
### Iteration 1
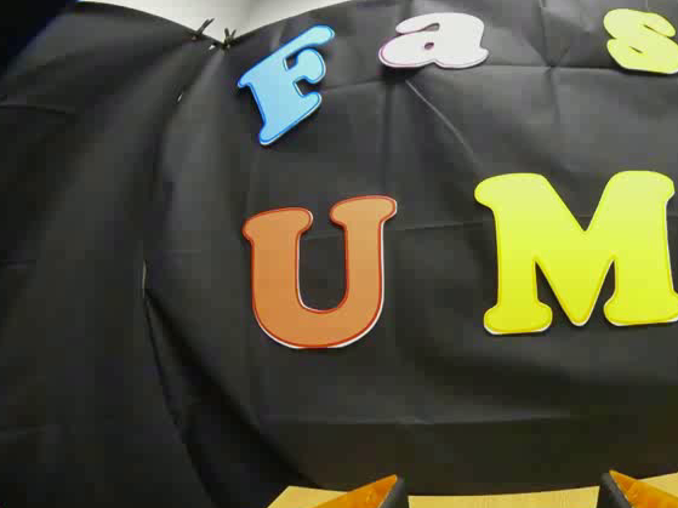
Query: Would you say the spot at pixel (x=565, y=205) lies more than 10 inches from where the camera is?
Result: yes
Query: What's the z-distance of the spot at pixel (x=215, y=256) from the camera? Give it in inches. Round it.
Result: 29
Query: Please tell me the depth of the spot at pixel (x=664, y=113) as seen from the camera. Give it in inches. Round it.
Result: 19

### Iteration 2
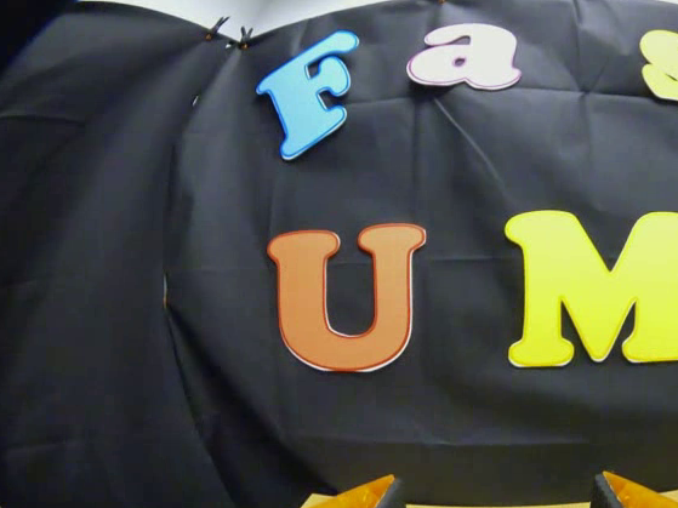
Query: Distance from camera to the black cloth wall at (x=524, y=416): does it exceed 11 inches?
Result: yes
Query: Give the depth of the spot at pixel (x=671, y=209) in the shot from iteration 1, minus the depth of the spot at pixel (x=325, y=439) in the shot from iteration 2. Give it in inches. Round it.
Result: -8
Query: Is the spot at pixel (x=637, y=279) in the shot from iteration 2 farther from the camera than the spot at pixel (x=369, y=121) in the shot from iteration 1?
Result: no
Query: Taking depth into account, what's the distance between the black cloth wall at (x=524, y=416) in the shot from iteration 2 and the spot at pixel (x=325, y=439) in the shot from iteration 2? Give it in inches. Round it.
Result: 15
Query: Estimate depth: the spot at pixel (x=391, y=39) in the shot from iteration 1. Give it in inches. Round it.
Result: 27
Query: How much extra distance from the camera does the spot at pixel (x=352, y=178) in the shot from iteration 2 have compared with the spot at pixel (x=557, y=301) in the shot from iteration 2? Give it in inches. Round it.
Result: 7
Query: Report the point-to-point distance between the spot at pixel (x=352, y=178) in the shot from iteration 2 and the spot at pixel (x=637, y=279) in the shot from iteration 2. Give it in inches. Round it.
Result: 20
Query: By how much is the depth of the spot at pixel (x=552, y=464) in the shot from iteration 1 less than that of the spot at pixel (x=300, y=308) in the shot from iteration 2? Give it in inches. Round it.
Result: 9
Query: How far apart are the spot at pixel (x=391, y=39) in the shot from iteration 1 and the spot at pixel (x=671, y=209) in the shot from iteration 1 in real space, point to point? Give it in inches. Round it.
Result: 25
